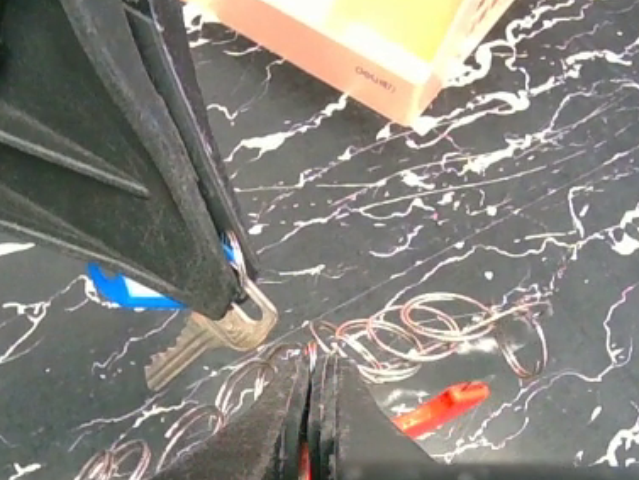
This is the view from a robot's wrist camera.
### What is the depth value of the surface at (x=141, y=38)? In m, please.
0.162 m

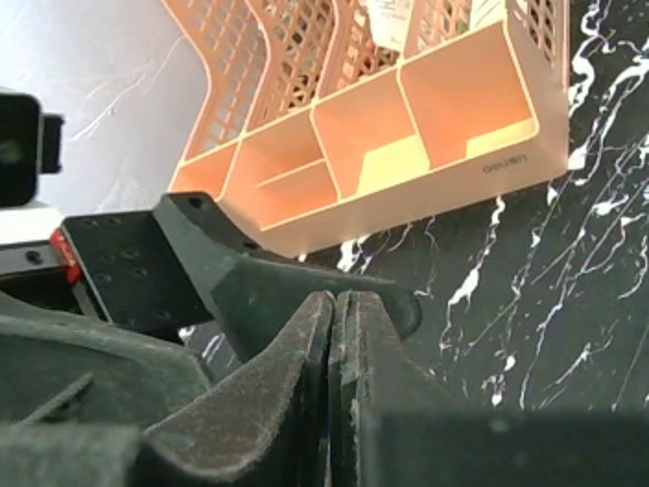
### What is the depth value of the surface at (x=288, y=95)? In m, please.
0.651 m

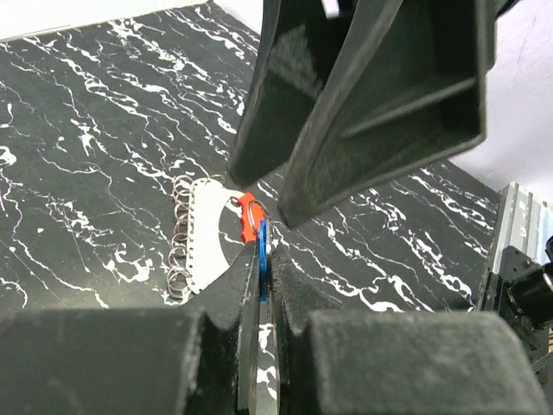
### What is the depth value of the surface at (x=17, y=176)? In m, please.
0.340 m

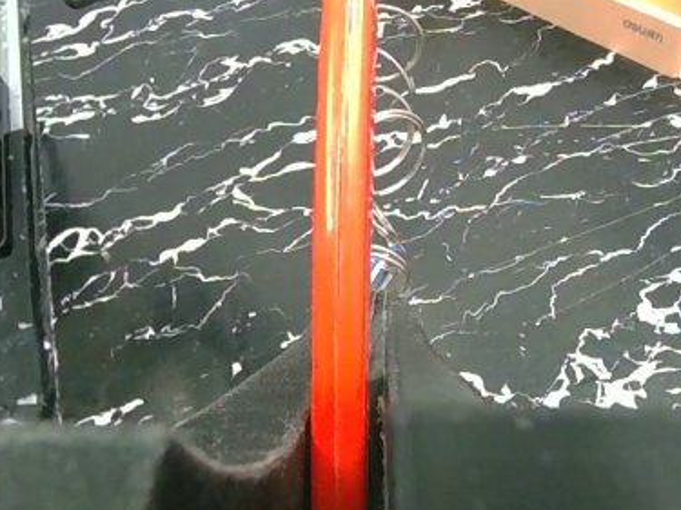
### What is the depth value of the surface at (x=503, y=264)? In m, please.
0.408 m

